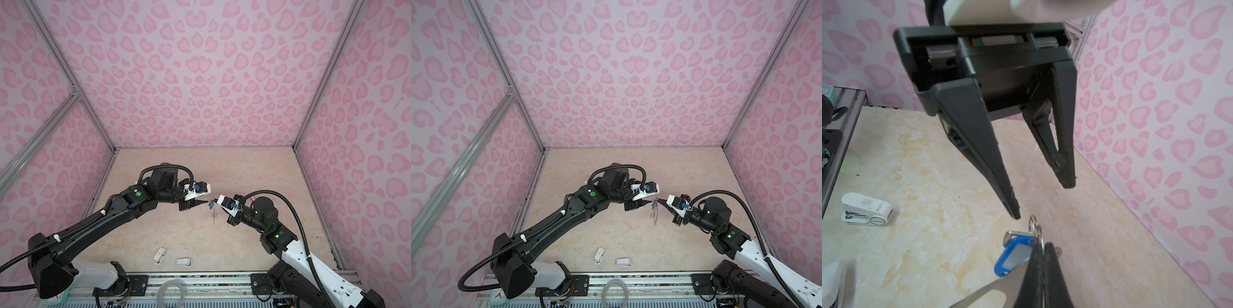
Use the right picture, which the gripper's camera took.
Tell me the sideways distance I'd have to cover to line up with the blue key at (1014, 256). Just about 1.7 cm to the left.
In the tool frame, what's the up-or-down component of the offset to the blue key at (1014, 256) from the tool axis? I'd say 2.3 cm down.
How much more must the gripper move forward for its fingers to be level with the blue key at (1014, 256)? 1.4 cm forward.
